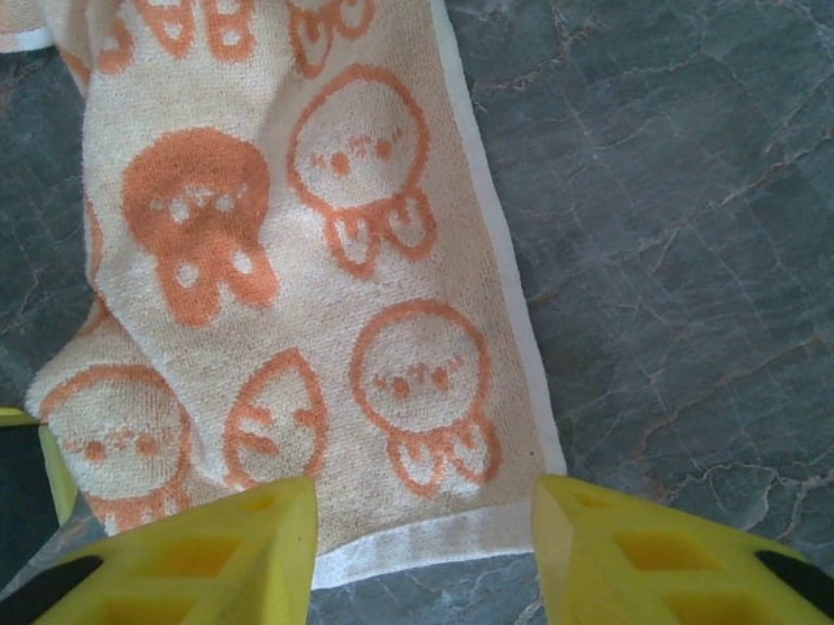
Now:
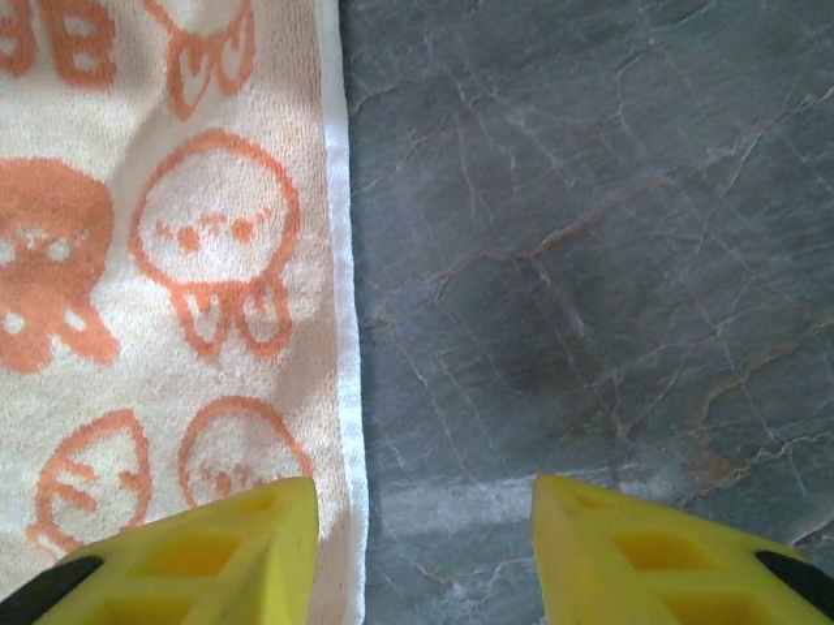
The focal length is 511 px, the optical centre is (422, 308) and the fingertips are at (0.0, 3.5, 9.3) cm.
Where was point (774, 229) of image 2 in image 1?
[691, 301]
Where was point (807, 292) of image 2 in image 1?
[717, 350]
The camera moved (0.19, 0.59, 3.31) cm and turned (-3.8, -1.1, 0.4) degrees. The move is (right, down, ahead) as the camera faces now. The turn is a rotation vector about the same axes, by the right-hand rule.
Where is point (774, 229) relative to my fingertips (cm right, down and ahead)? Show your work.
Same point in image 1: (691, 301)
Lens distortion: small
Corrected for the turn = (691, 301) rotated by (3.8, 1.1, -0.4) degrees = (704, 265)
Shift in x = 704 - 774 = -70 px
Pixels from centre = 704 - 422 = 282 px
Depth = (focal length * move right - pixels from centre * move ahead) / shift = (511 * 0.19 - 282 * 3.31) / (-70) = (97.09 - 933.42) / (-70) = -836.33 / (-70) = 11.9 cm
Right of the camera = (x - centre x) * depth / focal length = (774 - 422) * 11.9 / 511 = 8.2 cm
Down from the camera = (y - centre y) * depth / focal length = (229 - 308) * 11.9 / 511 = -1.8 cm
Offset = (right, down, depth) - fingertips = (8.2, -1.8, 11.9) - (0.0, 3.5, 9.3) = (8.2, -5.3, 2.6) cm
Would the fingertips close on that exact spot? no
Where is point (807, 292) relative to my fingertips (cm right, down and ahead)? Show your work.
Same point in image 1: (717, 350)
Lens distortion: small
Corrected for the turn = (717, 350) rotated by (3.8, 1.1, -0.4) degrees = (729, 314)
Shift in x = 729 - 807 = -78 px
Pixels from centre = 729 - 422 = 307 px
Depth = (focal length * move right - pixels from centre * move ahead) / shift = (511 * 0.19 - 307 * 3.31) / (-78) = (97.09 - 1016.17) / (-78) = -919.08 / (-78) = 11.8 cm
Right of the camera = (x - centre x) * depth / focal length = (807 - 422) * 11.8 / 511 = 8.9 cm
Down from the camera = (y - centre y) * depth / focal length = (292 - 308) * 11.8 / 511 = -0.4 cm
Offset = (right, down, depth) - fingertips = (8.9, -0.4, 11.8) - (0.0, 3.5, 9.3) = (8.9, -3.9, 2.5) cm
Would the fingertips close on that exact spot? no
